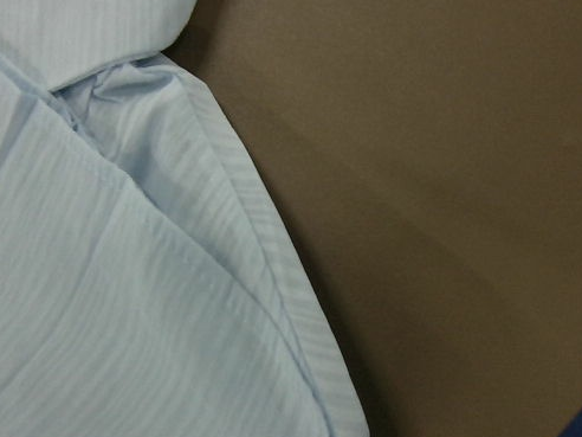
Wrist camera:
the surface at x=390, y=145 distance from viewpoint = 18 cm.
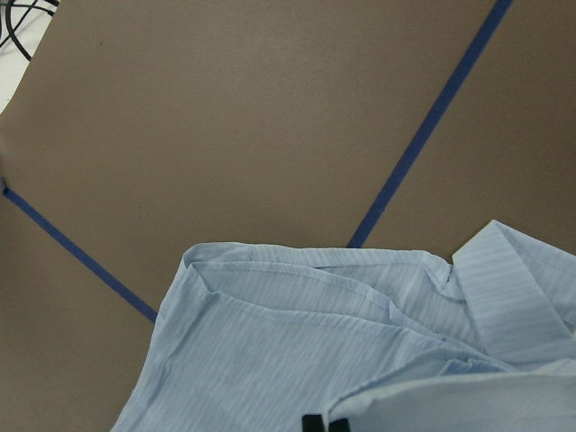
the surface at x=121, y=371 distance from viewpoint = 36 cm.
